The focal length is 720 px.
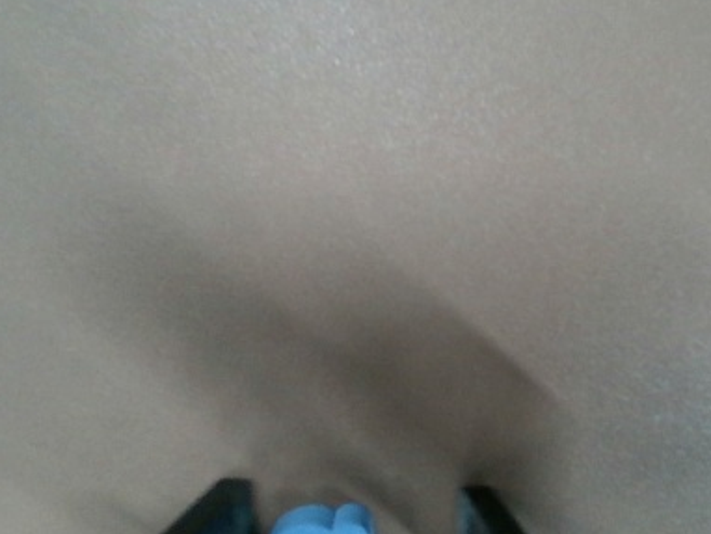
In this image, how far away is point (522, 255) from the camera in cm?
14.1

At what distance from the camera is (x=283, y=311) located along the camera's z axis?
14.6cm

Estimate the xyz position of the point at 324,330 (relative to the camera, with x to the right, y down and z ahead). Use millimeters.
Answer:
(-6, 13, 146)

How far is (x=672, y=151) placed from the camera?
0.445 feet

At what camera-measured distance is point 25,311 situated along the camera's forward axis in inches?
5.95

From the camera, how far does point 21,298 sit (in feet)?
0.49

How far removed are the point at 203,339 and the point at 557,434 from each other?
0.07m

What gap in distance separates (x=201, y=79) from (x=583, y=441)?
0.10 metres

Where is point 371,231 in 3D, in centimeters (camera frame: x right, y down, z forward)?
(0.3, -0.7, 14.3)

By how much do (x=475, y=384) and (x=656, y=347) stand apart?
37 mm

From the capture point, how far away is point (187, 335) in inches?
5.86

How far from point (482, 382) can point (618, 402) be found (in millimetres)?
28

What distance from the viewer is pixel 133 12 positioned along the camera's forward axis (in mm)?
141

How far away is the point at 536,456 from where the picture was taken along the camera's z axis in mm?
146

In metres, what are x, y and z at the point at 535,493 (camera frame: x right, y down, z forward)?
(0.037, 0.047, 0.147)

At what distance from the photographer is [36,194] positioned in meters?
0.15

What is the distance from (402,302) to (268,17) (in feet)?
0.20

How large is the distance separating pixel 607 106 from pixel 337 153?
53 millimetres
